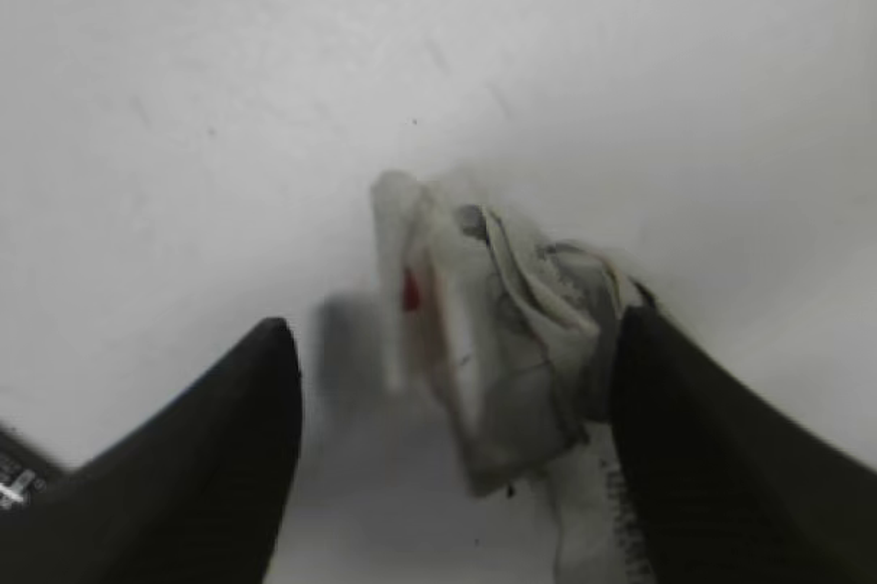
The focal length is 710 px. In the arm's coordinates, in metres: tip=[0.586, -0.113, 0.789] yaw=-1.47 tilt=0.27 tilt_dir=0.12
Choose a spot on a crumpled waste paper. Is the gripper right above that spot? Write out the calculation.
Crumpled waste paper: pixel (507, 337)
Spot straight below the gripper: (460, 372)
Gap right in the picture ≈ 0.008 m
Gap up in the picture ≈ 0.006 m
Picture right, in the arm's axes = (cos(yaw), sin(yaw)) = (cos(-1.47), sin(-1.47)) = (0.101, -0.995)
Picture up, in the arm's axes = (-sin(yaw), cos(yaw)) = (0.995, 0.101)
Move = gap right * picture right + gap up * picture up = 0.008 * (0.101, -0.995) + 0.006 * (0.995, 0.101) = (0.007, -0.007) m
Goal = tip + move = (0.586, -0.113) + (0.007, -0.007) = (0.593, -0.120) m
Length of the move = sqrt(0.007^2 + (-0.007)^2) = 0.010 m
Lined up (within 0.02 m)? 0.010 < 0.02, so yes
